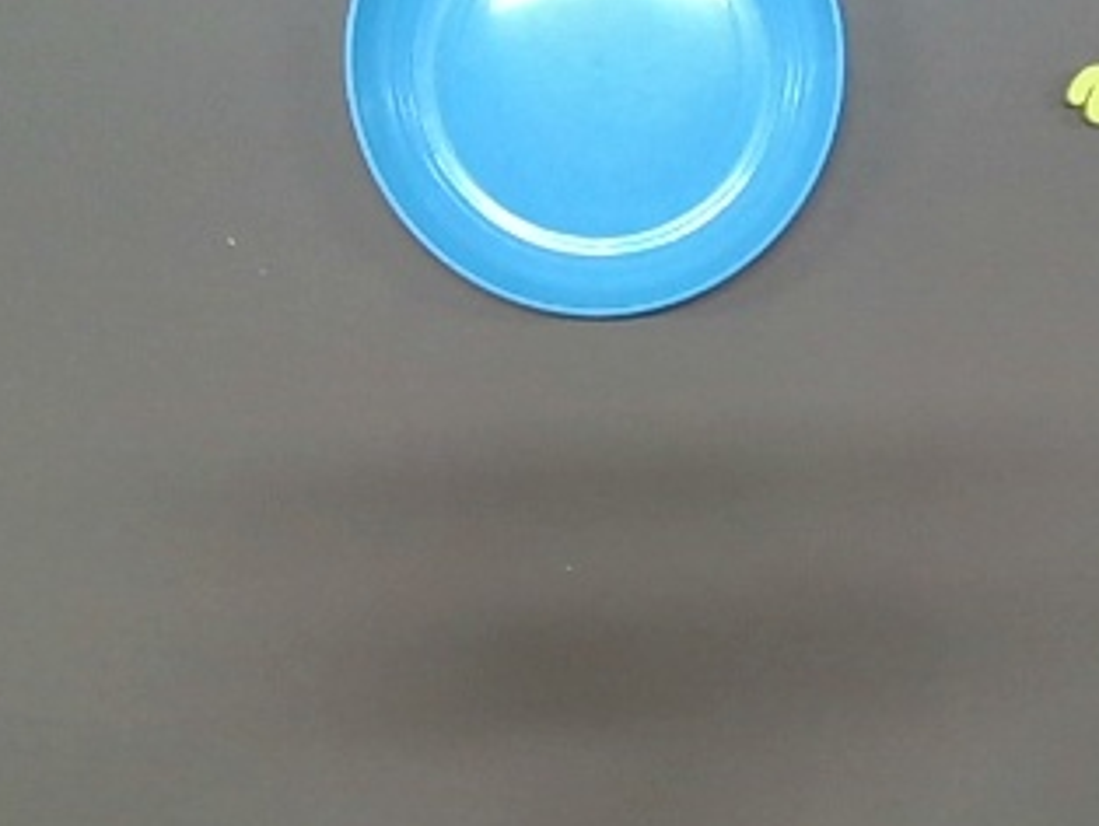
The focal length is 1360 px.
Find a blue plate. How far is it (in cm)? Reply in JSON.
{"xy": [593, 19], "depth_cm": 54.8}
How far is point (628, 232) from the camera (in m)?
0.57
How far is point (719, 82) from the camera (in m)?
0.55
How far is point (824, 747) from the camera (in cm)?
61.9
